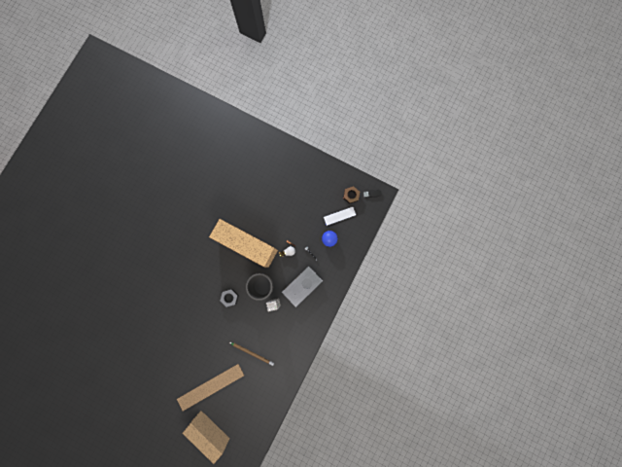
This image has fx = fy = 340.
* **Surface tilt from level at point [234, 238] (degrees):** 0
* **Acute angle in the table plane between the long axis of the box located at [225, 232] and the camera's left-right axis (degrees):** 28
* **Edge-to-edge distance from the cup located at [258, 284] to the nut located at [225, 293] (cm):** 4
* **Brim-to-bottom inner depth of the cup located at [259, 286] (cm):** 7
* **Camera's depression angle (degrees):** 84
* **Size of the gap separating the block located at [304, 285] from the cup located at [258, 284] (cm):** 2
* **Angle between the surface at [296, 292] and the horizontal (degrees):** 0
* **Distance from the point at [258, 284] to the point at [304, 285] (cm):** 12
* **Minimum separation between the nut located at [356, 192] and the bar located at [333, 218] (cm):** 1
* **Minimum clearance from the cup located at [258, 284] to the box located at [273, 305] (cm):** 1
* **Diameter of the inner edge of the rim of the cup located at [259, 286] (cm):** 6
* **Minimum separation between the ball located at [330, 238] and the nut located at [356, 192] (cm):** 9
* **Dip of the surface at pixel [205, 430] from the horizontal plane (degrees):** 89
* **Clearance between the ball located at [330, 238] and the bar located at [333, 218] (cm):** 2
